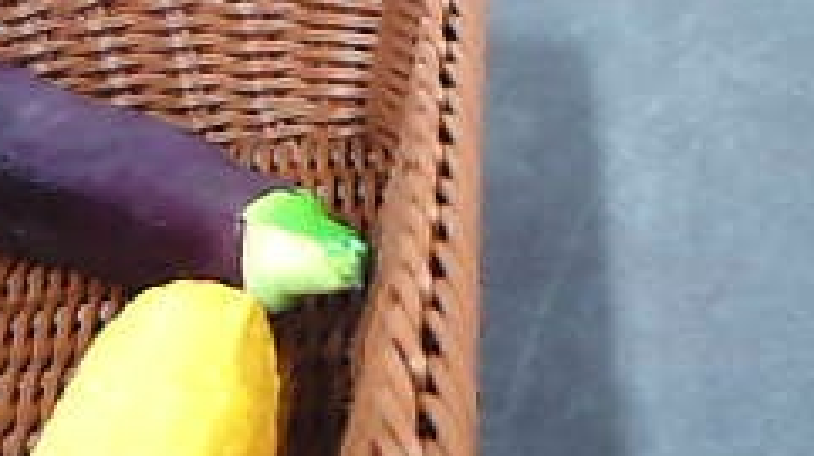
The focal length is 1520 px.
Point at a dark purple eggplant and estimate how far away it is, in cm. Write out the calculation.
Pixel: (38, 170)
Edge pixels: (70, 265), (127, 110)
Apparent span = √((127 - 70)² + (265 - 110)²) = 165 px
Real span ≈ 3.7 cm
Distance from the camera = focal length · real span / apparent span = 1520 · 3.7 / 165 = 34.1 cm
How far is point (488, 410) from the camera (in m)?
0.317
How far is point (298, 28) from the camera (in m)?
0.388
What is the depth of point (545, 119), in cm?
40.4
